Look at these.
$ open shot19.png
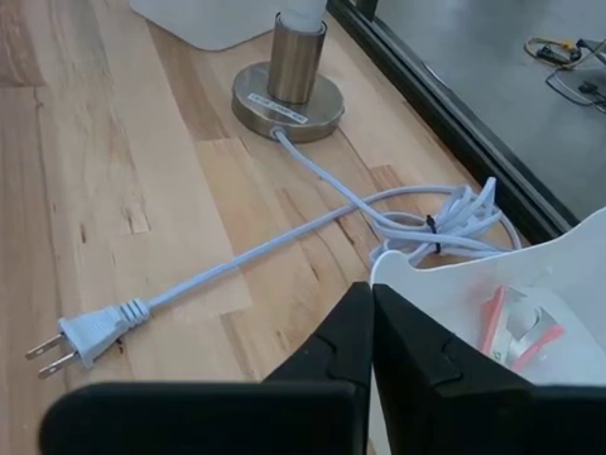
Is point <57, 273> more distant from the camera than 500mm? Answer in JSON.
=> {"answer": false}
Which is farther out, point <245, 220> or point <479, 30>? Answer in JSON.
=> {"answer": "point <479, 30>"}
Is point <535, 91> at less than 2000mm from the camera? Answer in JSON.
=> {"answer": false}
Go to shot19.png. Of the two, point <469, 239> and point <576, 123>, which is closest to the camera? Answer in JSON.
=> {"answer": "point <469, 239>"}
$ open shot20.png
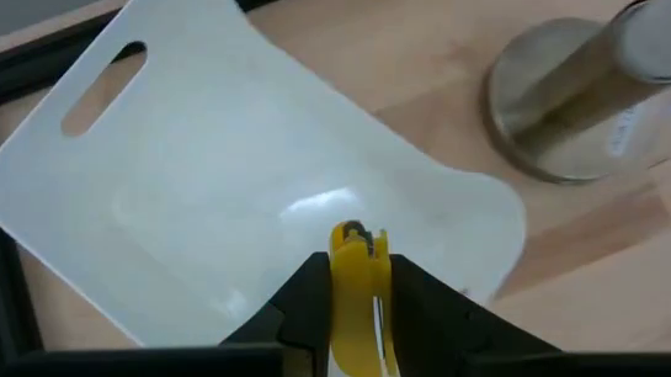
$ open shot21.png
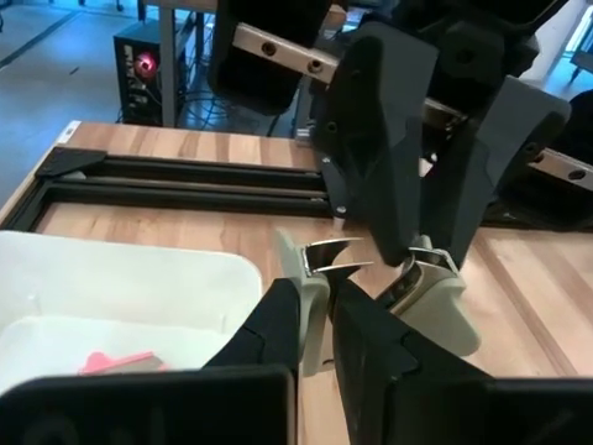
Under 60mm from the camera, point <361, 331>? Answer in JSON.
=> {"answer": false}
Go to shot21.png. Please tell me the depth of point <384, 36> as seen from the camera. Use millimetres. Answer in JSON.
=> {"answer_mm": 137}
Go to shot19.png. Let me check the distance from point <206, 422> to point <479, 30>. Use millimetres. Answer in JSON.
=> {"answer_mm": 3435}
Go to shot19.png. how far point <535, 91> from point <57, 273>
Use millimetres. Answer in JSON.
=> {"answer_mm": 2866}
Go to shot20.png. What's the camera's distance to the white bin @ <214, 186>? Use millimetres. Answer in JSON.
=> {"answer_mm": 238}
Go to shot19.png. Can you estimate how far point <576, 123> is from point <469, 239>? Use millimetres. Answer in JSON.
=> {"answer_mm": 2606}
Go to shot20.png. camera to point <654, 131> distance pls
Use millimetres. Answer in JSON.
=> {"answer_mm": 233}
